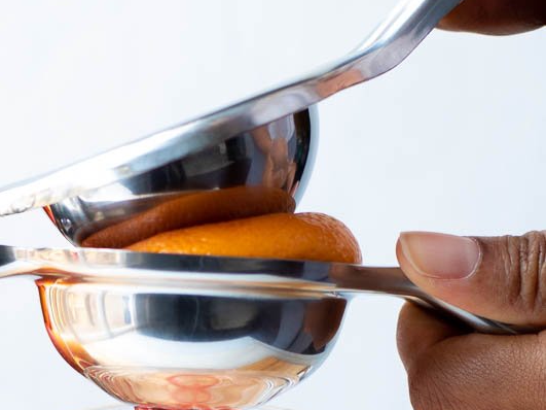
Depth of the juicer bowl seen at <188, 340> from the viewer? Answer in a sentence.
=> The photo places the juicer bowl seen at <188, 340> at a depth of 42.4cm.
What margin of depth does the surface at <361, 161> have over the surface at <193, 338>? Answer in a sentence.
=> Measured from the camera, the surface at <361, 161> sits behind the surface at <193, 338> by 30.9cm.
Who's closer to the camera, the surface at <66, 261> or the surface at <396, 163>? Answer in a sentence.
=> In the comparison between the surface at <66, 261> and the surface at <396, 163>, the closer to the camera is the surface at <66, 261>.
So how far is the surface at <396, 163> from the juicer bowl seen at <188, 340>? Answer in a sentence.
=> Taking depth into account, the surface at <396, 163> and the juicer bowl seen at <188, 340> are 32.8cm apart.
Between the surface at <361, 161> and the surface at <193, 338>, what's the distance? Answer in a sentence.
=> Measured point to point, the surface at <361, 161> and the surface at <193, 338> are 32.6cm apart.
